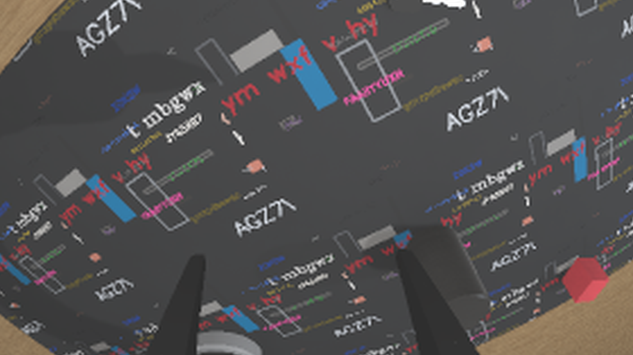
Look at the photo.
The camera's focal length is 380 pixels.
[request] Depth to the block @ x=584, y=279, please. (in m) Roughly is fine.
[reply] About 0.32 meters.
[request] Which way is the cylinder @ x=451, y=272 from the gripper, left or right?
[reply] Hmm, right.
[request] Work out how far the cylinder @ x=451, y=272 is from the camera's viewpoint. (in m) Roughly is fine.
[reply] It's roughly 0.26 meters from the lens.
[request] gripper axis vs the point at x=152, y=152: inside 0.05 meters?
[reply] no
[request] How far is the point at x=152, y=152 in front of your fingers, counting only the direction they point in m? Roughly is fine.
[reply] The point at x=152, y=152: 0.15 meters.
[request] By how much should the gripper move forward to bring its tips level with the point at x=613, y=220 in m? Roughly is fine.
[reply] 0.14 meters along the approach axis.
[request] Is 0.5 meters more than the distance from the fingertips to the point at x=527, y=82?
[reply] yes
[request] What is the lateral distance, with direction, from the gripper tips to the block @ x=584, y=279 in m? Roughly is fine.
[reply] Maybe 0.34 meters right.
